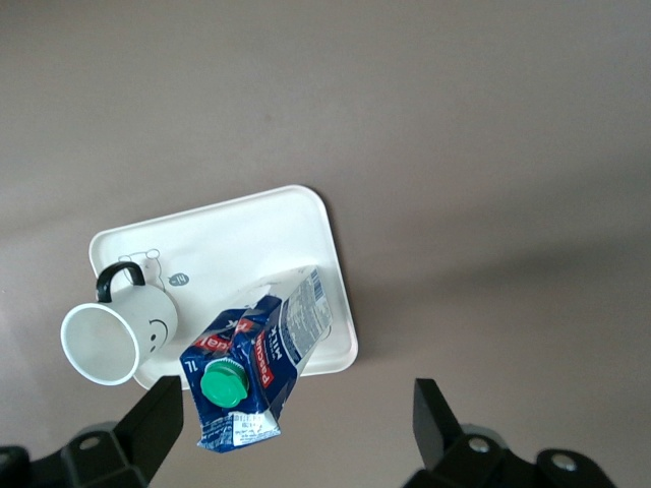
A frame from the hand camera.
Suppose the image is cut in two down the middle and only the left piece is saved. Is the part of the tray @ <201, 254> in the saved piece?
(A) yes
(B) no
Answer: A
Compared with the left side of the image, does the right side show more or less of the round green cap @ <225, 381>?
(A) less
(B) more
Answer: A
